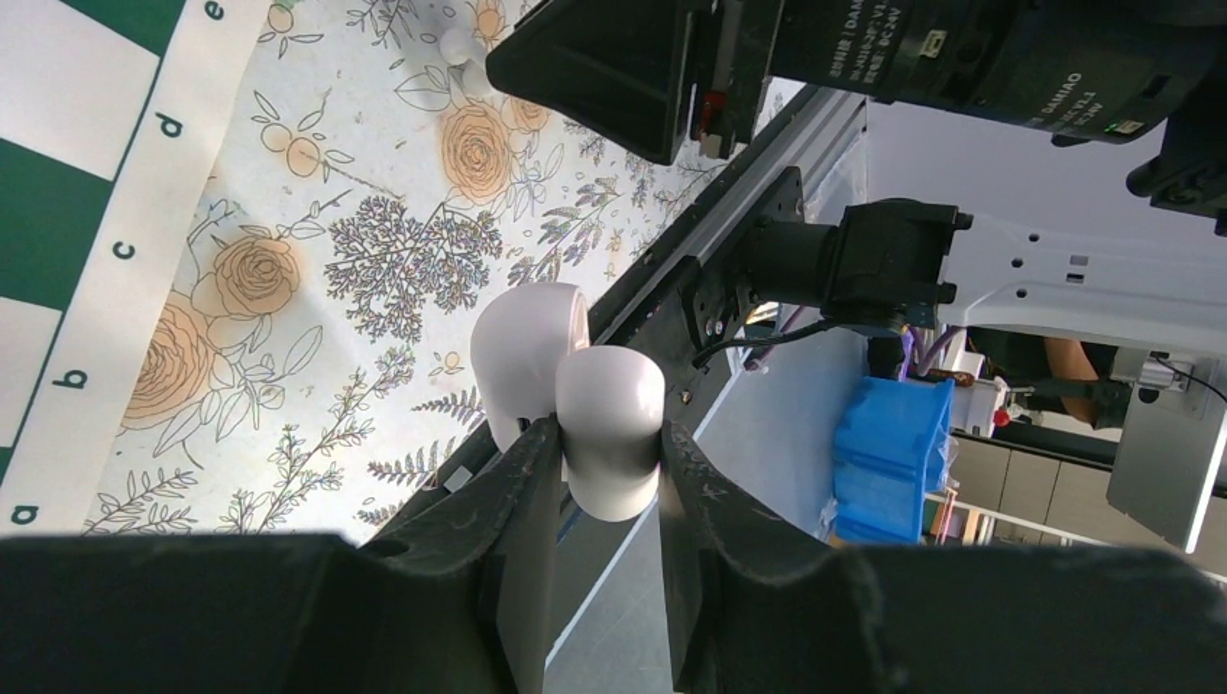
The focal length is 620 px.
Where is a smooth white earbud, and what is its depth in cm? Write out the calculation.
Pixel: (611, 382)
Endpoints: (563, 433), (659, 433)
Size in the image = 659 - 563 = 96 px
Physical size ≈ 2.0 cm
Depth = focal length × physical size / size in the image = 620 × 2.0 / 96 = 12.9 cm
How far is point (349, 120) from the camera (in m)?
0.219
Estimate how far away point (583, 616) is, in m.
0.394
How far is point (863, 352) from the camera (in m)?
0.854
